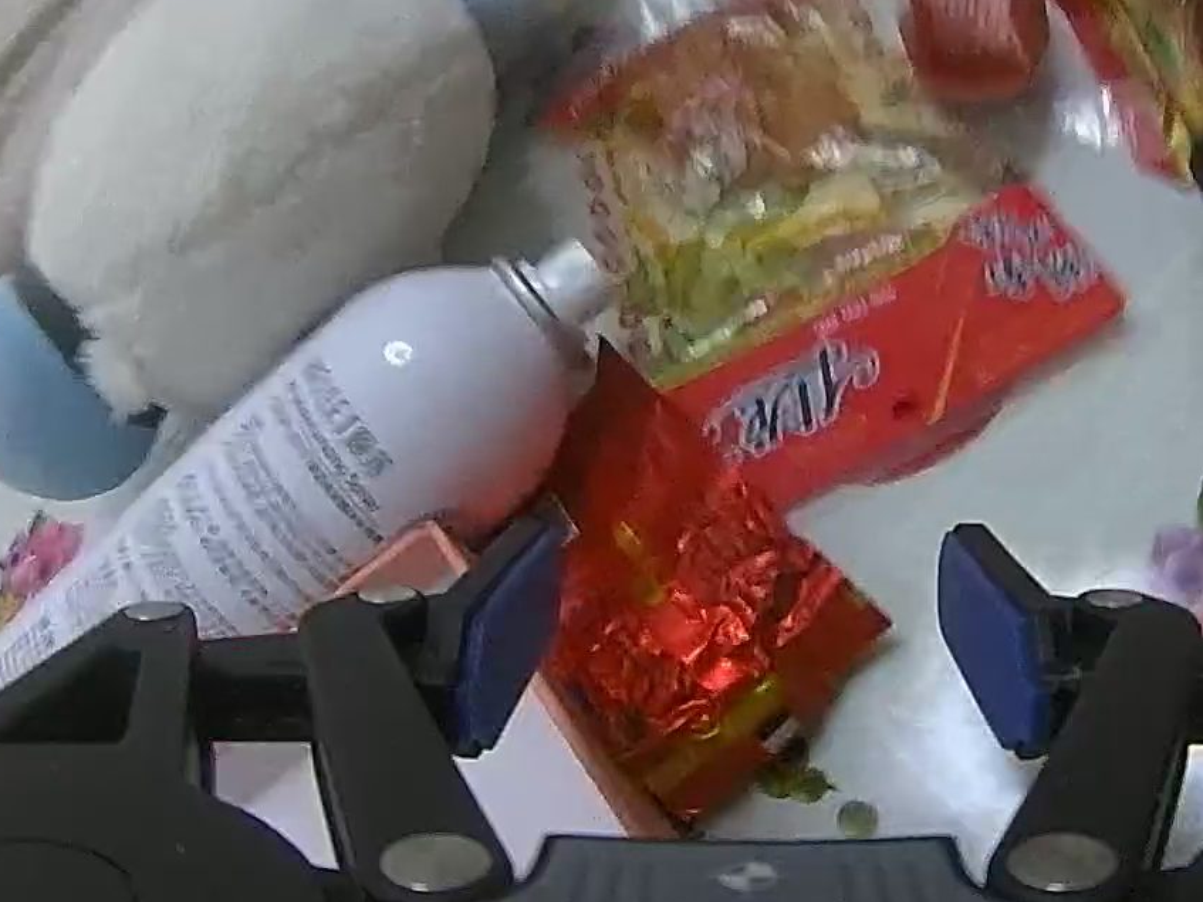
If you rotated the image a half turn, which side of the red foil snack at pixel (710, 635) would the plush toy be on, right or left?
Right.

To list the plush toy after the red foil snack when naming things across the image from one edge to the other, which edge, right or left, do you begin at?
Right.

